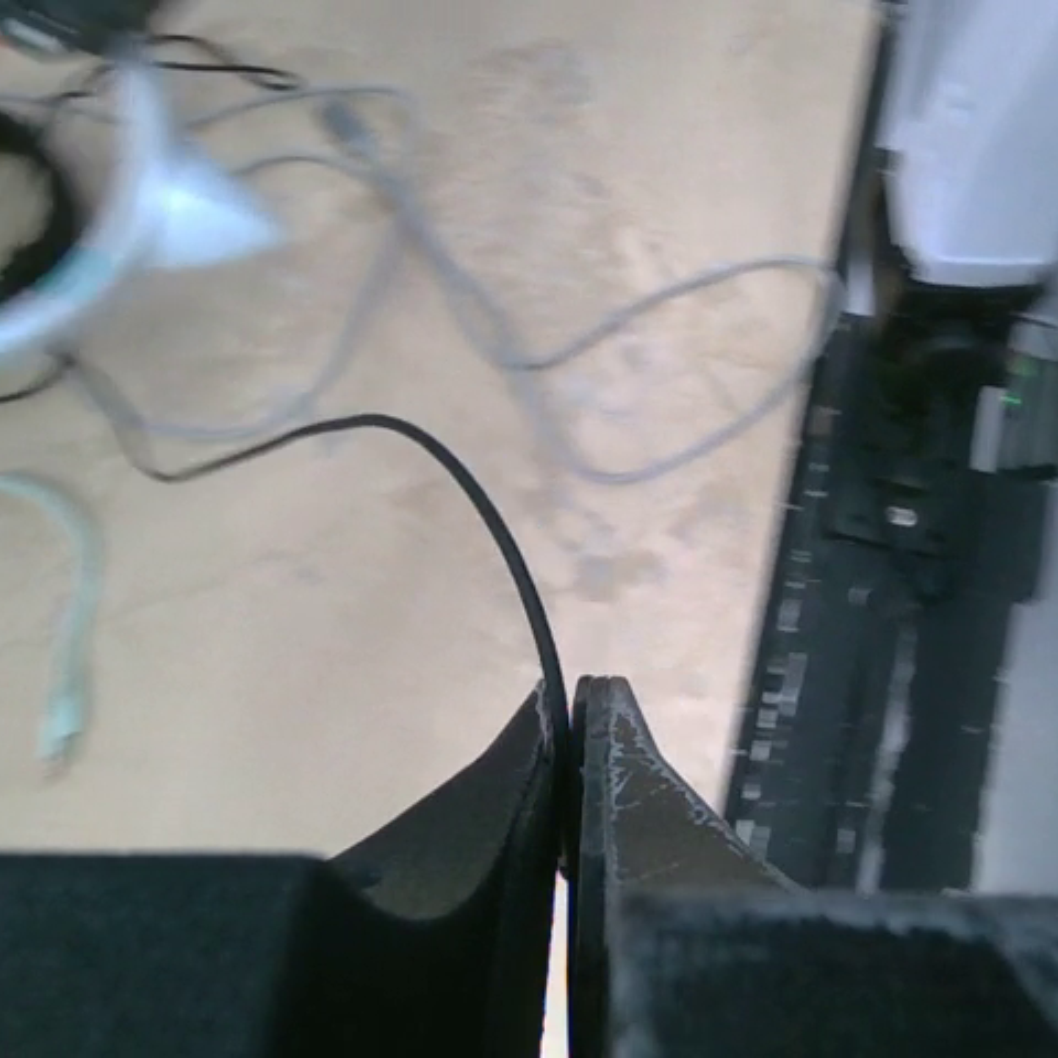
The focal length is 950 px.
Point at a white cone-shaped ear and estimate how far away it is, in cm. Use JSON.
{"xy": [219, 225], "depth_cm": 35.8}
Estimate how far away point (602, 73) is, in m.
0.584
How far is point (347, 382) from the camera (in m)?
0.528
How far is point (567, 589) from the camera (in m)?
0.494
